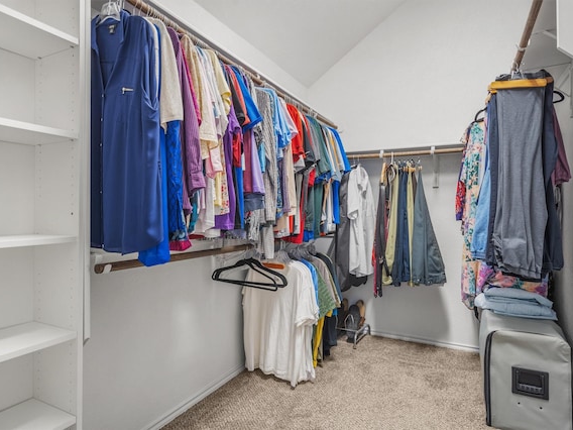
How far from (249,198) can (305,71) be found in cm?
210

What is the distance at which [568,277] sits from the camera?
217 cm

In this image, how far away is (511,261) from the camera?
4.95 ft

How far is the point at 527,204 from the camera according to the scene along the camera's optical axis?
5.00 feet

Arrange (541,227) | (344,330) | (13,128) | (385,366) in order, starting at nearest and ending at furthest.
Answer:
(13,128), (541,227), (385,366), (344,330)

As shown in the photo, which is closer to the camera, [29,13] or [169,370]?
[29,13]

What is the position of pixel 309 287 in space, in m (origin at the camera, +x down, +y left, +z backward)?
(0.47, -0.15, -2.34)

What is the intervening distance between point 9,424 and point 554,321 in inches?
106

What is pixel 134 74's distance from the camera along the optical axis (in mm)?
1195

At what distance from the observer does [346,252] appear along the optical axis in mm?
2968

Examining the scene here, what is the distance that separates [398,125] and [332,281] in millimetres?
1578

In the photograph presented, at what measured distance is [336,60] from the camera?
11.4 ft

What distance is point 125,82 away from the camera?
1213mm

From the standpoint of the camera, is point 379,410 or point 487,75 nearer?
point 379,410

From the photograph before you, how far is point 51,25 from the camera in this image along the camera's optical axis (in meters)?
1.21

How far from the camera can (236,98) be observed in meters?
1.66

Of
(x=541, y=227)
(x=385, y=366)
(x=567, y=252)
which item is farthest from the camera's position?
(x=385, y=366)

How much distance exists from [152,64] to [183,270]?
3.84ft

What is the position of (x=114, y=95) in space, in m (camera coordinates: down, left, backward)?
(-0.41, 0.58, -1.23)

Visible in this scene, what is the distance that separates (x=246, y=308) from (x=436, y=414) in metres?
1.31

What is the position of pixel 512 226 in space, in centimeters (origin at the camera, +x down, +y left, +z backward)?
(5, -96, -153)

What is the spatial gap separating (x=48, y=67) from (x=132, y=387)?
1431mm
